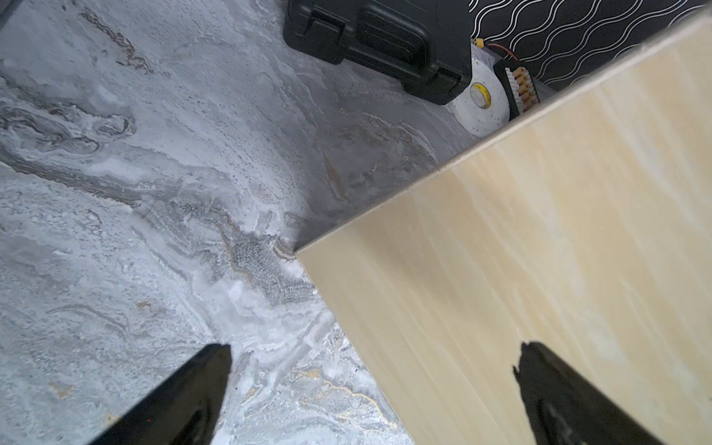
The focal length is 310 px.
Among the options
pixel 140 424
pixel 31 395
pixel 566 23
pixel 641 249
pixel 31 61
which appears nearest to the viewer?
pixel 140 424

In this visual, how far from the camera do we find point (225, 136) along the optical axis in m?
0.30

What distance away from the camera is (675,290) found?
134 millimetres

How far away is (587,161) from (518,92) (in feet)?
1.35

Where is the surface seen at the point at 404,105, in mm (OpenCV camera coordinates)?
(65, -147, 393)

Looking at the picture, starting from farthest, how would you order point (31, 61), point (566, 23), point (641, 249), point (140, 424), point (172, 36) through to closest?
point (566, 23)
point (172, 36)
point (31, 61)
point (641, 249)
point (140, 424)

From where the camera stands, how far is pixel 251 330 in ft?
0.94

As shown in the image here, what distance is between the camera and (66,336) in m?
0.24

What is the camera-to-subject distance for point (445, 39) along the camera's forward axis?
13.92 inches

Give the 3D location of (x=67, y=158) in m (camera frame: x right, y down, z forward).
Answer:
(-0.226, -0.049, 0.257)

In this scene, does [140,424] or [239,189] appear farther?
[239,189]

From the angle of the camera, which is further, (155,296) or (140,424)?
(155,296)

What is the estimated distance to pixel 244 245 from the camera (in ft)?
0.97

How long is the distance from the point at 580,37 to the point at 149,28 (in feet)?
1.99

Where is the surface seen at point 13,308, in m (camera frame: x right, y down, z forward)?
(-0.232, 0.053, 0.235)

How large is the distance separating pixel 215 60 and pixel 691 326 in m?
0.40

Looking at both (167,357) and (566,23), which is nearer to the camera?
(167,357)

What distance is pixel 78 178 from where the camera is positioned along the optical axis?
0.843ft

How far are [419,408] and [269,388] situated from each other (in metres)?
0.13

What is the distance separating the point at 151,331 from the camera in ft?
0.86

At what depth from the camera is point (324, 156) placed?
339 millimetres

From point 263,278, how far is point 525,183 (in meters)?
0.23
